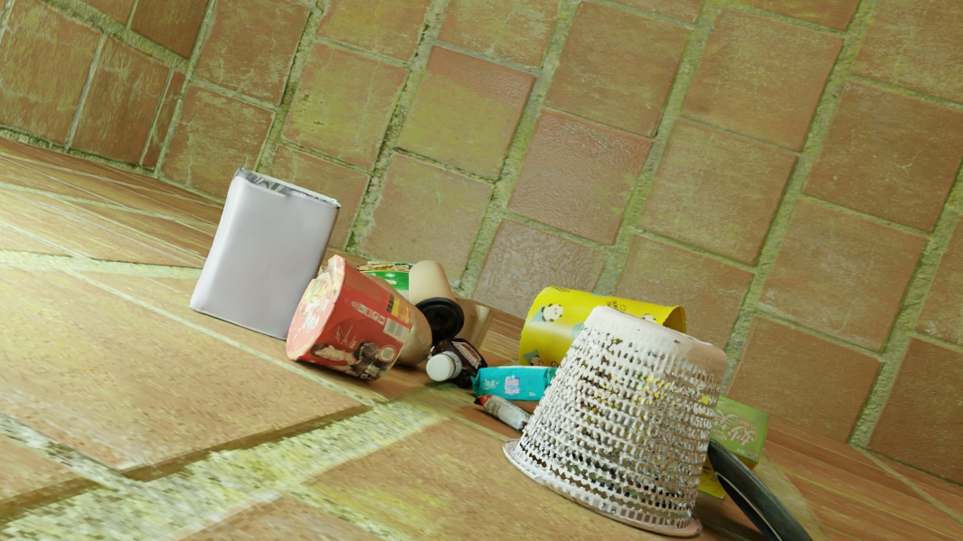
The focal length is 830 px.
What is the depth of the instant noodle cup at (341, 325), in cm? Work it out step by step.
Edge pixels: (341, 256), (289, 358)
Real size ~ 14.0 cm
Size in pixels = sqrt((341 - 289)**2 + (358 - 256)**2) = 114 px
Distance from the camera = focal length * real size / size in pixels = 830 * 14.0 / 114 = 101.9 cm
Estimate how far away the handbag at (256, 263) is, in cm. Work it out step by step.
Edge pixels: (289, 183), (240, 326)
Real size ~ 20.1 cm
Size in pixels = sqrt((289 - 240)**2 + (326 - 183)**2) = 151 px
Distance from the camera = focal length * real size / size in pixels = 830 * 20.1 / 151 = 110.5 cm
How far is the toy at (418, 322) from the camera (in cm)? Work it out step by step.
Edge pixels: (376, 276), (415, 366)
Real size ~ 14.7 cm
Size in pixels = sqrt((415 - 376)**2 + (366 - 276)**2) = 98 px
Distance from the camera = focal length * real size / size in pixels = 830 * 14.7 / 98 = 124.5 cm
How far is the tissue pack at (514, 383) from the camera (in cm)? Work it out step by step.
Edge pixels: (473, 381), (550, 384)
Real size ~ 11.1 cm
Size in pixels = sqrt((550 - 473)**2 + (384 - 381)**2) = 77 px
Distance from the camera = focal length * real size / size in pixels = 830 * 11.1 / 77 = 119.6 cm
